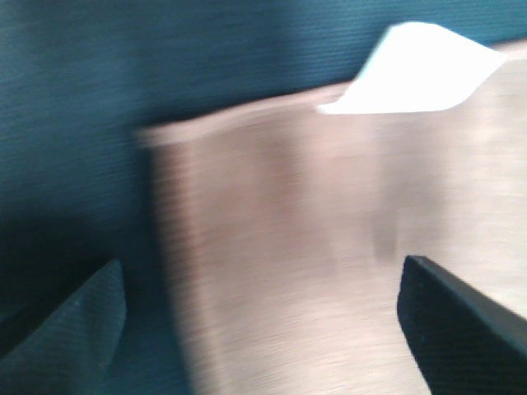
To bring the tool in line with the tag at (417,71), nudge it right.
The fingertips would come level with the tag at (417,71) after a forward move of 0.021 m.
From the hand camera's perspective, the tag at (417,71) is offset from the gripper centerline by 0.060 m up.
